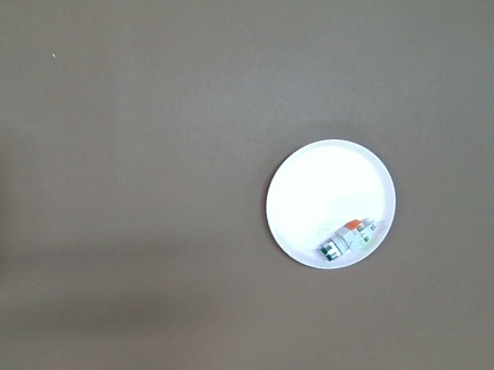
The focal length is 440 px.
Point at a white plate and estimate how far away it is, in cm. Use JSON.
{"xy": [332, 182], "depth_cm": 63.5}
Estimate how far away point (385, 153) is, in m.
0.63
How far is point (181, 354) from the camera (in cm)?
68.7
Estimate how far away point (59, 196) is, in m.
0.65
